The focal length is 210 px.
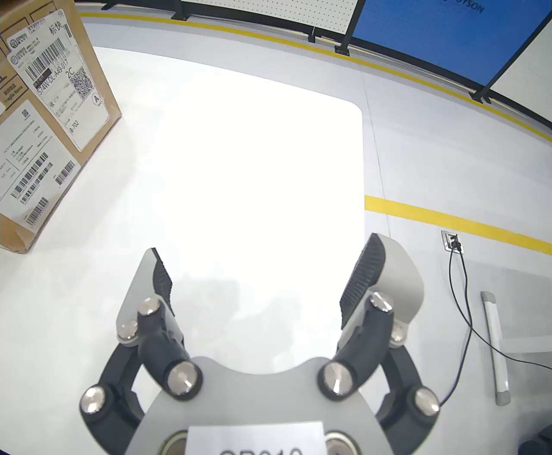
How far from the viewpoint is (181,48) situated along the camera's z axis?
149.8 centimetres

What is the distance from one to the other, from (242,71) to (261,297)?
5.617 feet

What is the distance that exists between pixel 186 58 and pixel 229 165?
5.545 ft

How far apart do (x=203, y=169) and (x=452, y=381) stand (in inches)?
43.94

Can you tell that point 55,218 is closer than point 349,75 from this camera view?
Yes

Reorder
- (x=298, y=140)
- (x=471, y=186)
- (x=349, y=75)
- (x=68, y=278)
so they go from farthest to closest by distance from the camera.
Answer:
1. (x=349, y=75)
2. (x=471, y=186)
3. (x=298, y=140)
4. (x=68, y=278)

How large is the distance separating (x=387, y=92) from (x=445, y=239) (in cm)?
126.7

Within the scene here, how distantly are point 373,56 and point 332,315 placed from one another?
99.73 inches

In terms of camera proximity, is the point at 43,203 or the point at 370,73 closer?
the point at 43,203

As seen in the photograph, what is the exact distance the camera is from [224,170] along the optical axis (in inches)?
11.34

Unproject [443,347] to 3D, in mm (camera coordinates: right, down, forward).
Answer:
(679, 487, 781)

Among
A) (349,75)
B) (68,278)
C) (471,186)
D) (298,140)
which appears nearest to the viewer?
(68,278)

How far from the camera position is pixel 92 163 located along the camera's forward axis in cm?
26.4

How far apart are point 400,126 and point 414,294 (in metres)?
1.721

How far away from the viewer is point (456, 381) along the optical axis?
72.8cm

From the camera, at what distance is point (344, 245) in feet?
0.852

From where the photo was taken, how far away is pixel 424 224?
1044mm

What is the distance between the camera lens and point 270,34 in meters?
1.793

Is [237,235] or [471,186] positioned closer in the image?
[237,235]

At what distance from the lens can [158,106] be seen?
329mm

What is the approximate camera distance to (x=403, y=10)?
1514mm

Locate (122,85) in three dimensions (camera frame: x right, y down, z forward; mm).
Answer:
(-258, -241, 344)

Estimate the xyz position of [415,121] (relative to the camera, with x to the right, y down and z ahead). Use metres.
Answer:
(1.048, -0.749, 1.463)
